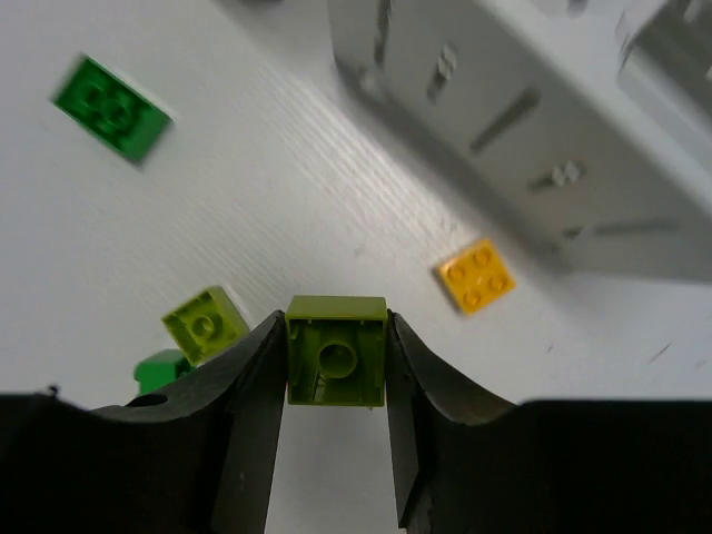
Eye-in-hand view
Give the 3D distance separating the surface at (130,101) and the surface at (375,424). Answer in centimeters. 22.7cm.
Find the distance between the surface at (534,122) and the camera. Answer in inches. 6.0in.
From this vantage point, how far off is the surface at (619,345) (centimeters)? 25.5cm.
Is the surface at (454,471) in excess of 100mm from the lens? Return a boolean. False
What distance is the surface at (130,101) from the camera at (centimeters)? 23.1cm.
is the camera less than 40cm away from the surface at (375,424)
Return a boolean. True
